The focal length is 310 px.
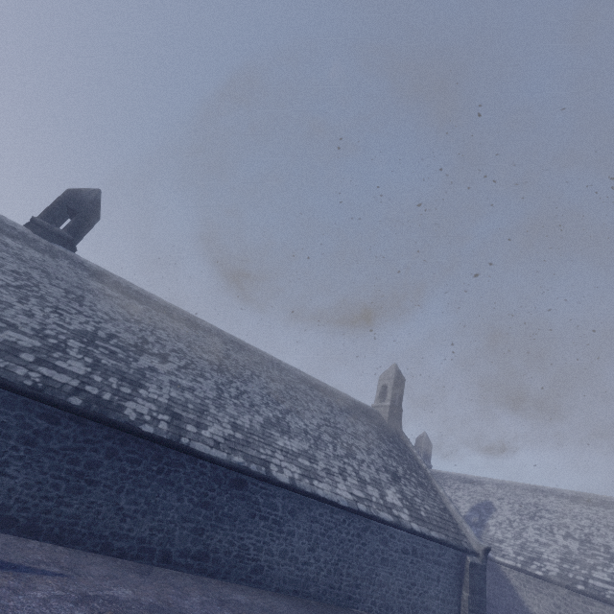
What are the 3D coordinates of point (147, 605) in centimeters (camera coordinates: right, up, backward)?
(-323, -605, -621)

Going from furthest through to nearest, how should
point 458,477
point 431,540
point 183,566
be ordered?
point 458,477
point 431,540
point 183,566

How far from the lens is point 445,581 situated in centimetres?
1298

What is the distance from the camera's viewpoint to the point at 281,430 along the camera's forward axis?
13.0m

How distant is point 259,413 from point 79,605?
7.96 meters

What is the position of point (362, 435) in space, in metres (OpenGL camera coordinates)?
(3.09, -7.18, -17.20)

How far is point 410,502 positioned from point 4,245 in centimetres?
2100

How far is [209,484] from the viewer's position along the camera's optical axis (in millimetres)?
9523

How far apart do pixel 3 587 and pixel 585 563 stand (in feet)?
89.6

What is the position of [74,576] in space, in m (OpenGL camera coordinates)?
(-4.81, -5.56, -6.34)

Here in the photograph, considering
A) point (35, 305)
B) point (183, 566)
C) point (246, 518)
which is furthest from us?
point (35, 305)

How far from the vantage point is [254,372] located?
52.6ft

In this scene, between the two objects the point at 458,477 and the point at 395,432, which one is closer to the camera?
the point at 395,432

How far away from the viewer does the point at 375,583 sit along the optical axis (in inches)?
447

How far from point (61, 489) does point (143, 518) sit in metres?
2.19

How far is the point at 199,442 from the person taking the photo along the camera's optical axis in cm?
977

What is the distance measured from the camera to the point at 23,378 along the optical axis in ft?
26.4

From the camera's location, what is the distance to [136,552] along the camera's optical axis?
321 inches

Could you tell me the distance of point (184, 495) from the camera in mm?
9094

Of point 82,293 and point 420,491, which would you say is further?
point 420,491

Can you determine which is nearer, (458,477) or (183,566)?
(183,566)

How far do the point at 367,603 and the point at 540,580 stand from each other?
598 inches

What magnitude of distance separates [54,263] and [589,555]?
1321 inches
